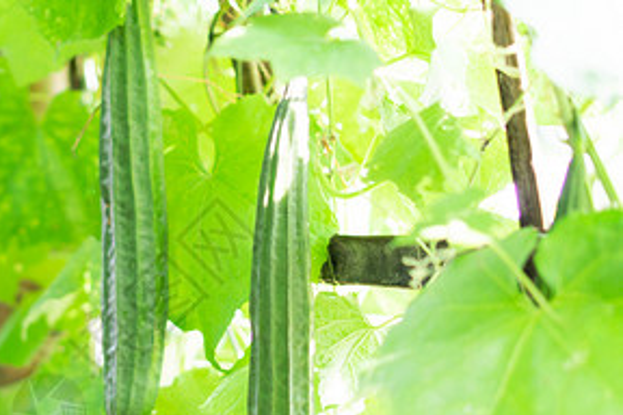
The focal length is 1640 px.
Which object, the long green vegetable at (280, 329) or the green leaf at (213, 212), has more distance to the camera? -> Looks like the green leaf.
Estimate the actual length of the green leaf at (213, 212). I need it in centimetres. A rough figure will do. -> Estimated 20 cm.
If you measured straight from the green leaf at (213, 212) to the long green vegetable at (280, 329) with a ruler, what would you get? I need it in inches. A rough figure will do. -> Just about 9 in.
